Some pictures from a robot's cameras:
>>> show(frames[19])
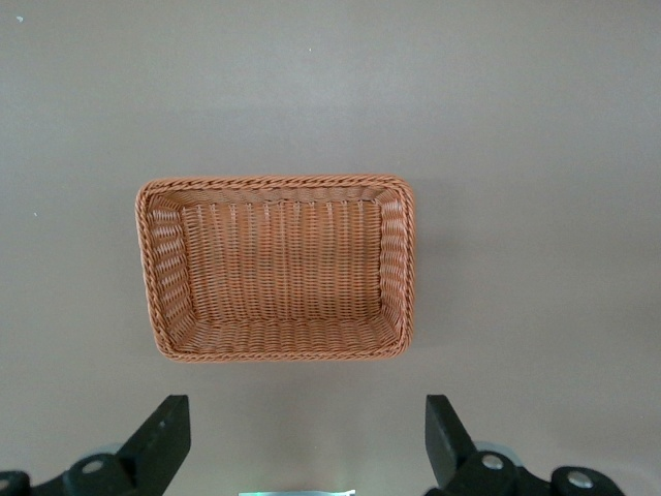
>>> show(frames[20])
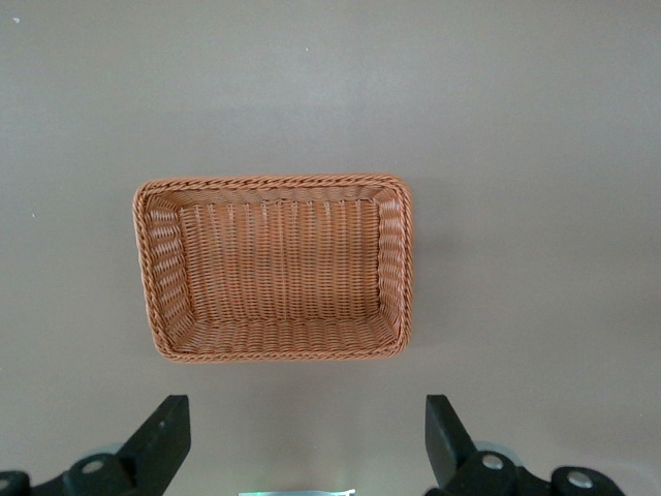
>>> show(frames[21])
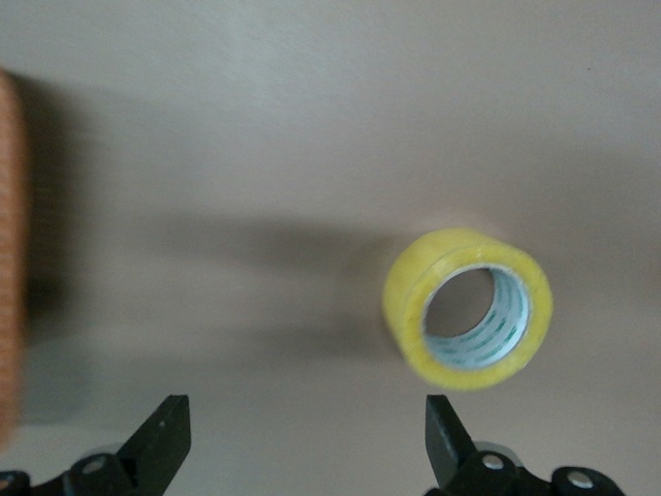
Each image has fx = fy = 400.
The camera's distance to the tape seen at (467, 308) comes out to 322mm.
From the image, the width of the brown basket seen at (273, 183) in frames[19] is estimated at 238mm.
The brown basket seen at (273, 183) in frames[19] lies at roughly 485mm from the camera.
